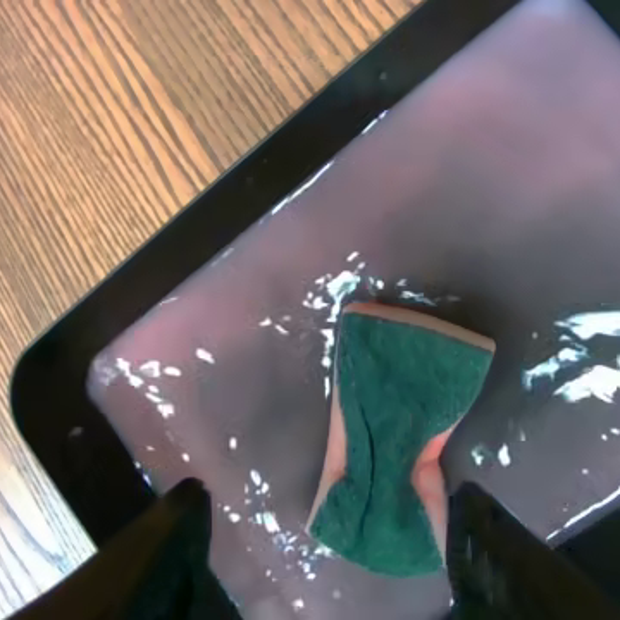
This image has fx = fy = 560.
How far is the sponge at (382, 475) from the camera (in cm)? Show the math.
Physical size ≈ 9.1 cm
Edges: (361, 565), (422, 316)
Size in pixels = sqrt((422 - 361)^2 + (565 - 316)^2) = 256 px
Depth = focal length * physical size / size in pixels = 560 * 9.1 / 256 = 19.9 cm
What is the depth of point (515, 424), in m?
0.213
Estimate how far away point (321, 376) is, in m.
0.228
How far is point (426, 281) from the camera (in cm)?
21.9
